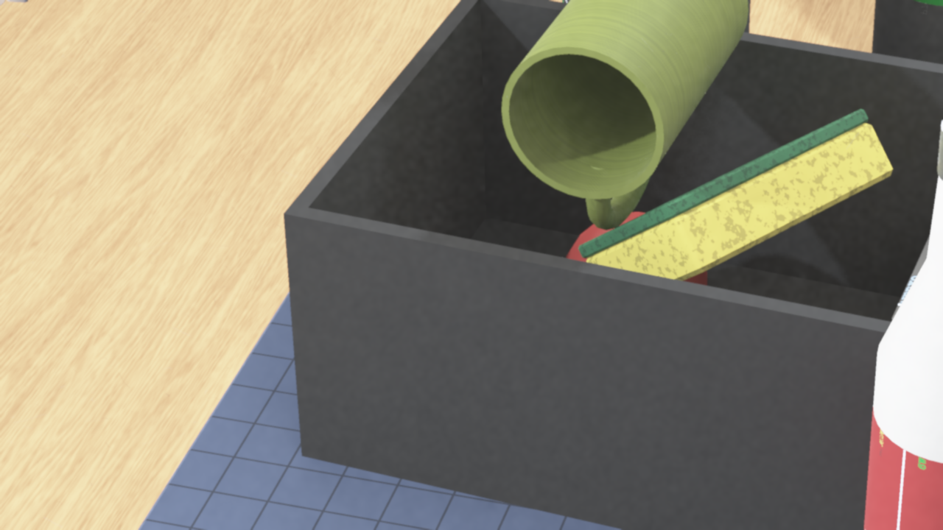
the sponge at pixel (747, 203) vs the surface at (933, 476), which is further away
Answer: The more distant is the sponge at pixel (747, 203).
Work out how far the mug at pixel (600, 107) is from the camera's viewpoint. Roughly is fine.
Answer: Estimated at 1088 mm.
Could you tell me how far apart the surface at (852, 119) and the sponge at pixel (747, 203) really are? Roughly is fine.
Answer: It's about 69 mm.
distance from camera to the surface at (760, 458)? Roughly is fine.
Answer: 1013 mm.
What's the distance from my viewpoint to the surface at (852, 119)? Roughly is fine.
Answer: I'd estimate 1085 mm.
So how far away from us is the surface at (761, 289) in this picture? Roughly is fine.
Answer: Approximately 1192 mm.
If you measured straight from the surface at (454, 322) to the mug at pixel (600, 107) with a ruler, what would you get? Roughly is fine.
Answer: Around 118 mm.
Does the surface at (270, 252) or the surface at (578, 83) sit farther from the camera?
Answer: The surface at (270, 252) is farther.
